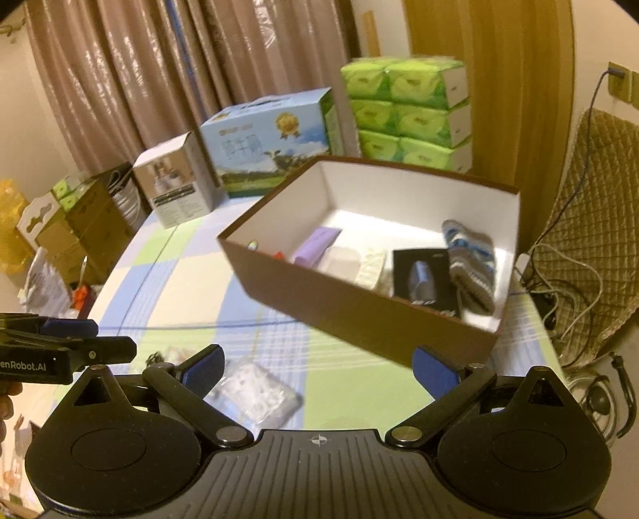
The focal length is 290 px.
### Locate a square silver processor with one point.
Not in the image

### Find the lilac tube and give the pixel.
(318, 245)

### For this photo, is the surface at (131, 216) or the knitted blue-and-grey sock closer to the camera?
The knitted blue-and-grey sock

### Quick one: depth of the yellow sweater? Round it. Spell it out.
Yellow sweater not visible

### Is the surface at (115, 289) in excess of 300 millimetres from the lens?
Yep

